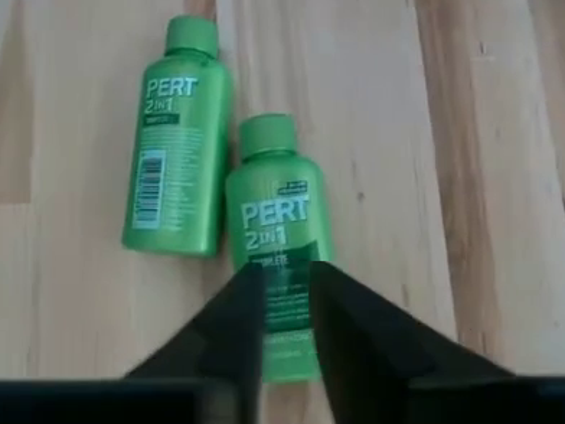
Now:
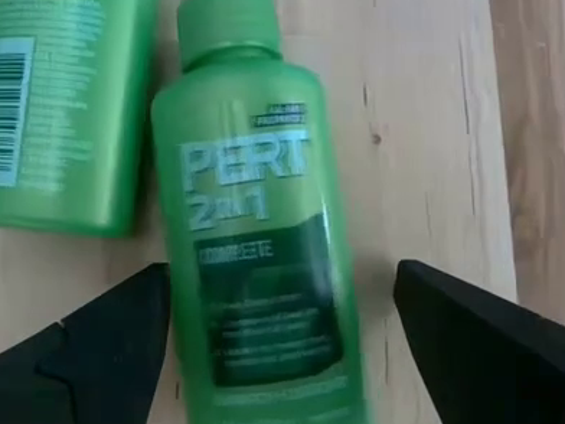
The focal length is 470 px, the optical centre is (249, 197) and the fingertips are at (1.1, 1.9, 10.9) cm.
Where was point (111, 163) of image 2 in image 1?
[206, 216]
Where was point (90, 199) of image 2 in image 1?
[196, 236]
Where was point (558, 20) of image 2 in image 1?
[472, 118]
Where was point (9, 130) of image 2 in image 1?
[154, 199]
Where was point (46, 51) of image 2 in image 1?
[172, 156]
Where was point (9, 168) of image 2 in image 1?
[155, 219]
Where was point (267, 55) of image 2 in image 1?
[288, 153]
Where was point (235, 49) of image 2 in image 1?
[270, 151]
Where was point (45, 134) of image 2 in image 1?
[172, 201]
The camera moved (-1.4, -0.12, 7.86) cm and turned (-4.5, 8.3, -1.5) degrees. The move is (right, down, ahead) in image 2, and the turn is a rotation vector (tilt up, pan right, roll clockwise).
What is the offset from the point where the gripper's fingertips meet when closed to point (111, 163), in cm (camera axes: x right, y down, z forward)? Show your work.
In image 1: (206, 216)
Lens distortion: small
With the camera's turn undone = (206, 216) rotated by (4.5, -8.3, 1.5) degrees = (136, 177)
Shift in x = 136 - 111 = 25 px
Pixels from centre = 136 - 249 = -113 px
Depth = (focal length × move right - pixels from centre × move ahead) / shift = (470 × (-1.4) - (-113) × 7.86) / 25 = (-658 - (-888.18)) / 25 = 230.18 / 25 = 9.2 cm
Right of the camera = (x - centre x) × depth / focal length = (111 - 249) × 9.2 / 470 = -2.7 cm
Down from the camera = (y - centre y) × depth / focal length = (163 - 197) × 9.2 / 470 = -0.7 cm
From the fingertips = (right, down, depth) - fingertips = (-2.7, -0.7, 9.2) - (1.1, 1.9, 10.9) = (-3.8, -2.6, -1.7) cm
If I closed now, would that point be between the fingertips? no
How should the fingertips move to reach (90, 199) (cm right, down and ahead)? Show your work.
In image 1: (196, 236)
Lens distortion: small
With the camera's turn undone = (196, 236) rotated by (4.5, -8.3, 1.5) degrees = (125, 197)
Shift in x = 125 - 90 = 35 px
Pixels from centre = 125 - 249 = -124 px
Depth = (focal length × move right - pixels from centre × move ahead) / shift = (470 × (-1.4) - (-124) × 7.86) / 35 = (-658 - (-974.64)) / 35 = 316.64 / 35 = 9.0 cm
Right of the camera = (x - centre x) × depth / focal length = (90 - 249) × 9.0 / 470 = -3.0 cm
Down from the camera = (y - centre y) × depth / focal length = (199 - 197) × 9.0 / 470 = 0.0 cm
From the fingertips = (right, down, depth) - fingertips = (-3.0, 0.0, 9.0) - (1.1, 1.9, 10.9) = (-4.1, -1.9, -1.9) cm
If I closed now, would that point be between the fingertips? no
